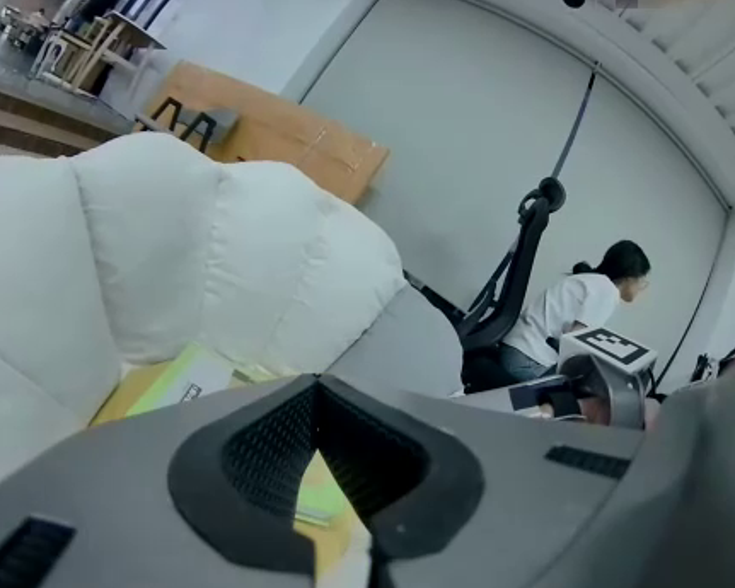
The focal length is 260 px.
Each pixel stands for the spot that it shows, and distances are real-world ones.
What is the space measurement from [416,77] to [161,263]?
178.8 centimetres

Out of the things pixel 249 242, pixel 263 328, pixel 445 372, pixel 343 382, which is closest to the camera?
pixel 343 382

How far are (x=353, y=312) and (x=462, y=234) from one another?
1189mm

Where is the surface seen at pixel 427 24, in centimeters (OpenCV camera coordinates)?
(52.0, -180.6, 121.4)

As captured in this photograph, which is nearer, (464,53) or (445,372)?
(445,372)

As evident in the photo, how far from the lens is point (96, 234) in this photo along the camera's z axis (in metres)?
0.177

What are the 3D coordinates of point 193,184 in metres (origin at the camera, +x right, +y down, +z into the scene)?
(-0.239, -0.148, 0.282)

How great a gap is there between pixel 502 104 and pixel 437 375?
1.663 metres

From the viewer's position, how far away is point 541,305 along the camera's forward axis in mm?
843

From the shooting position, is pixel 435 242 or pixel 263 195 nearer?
pixel 263 195

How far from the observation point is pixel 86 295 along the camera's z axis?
0.547ft

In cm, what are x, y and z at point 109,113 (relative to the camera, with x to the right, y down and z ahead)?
(-202.6, -140.7, 108.8)

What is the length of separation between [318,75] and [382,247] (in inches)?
66.10

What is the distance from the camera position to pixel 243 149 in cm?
123.8

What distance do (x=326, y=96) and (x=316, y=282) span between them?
1.610 metres

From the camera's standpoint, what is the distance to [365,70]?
4.349ft

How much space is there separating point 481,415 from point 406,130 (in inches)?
64.84

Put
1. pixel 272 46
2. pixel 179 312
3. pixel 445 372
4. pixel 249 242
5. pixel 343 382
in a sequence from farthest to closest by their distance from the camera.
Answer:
pixel 272 46 > pixel 445 372 > pixel 249 242 > pixel 179 312 > pixel 343 382

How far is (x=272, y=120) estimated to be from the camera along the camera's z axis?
47.46 inches

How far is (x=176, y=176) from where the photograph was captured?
0.839 ft

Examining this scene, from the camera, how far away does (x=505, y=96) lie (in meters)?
1.256

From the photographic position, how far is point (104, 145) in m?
0.178

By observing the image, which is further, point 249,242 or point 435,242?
point 435,242
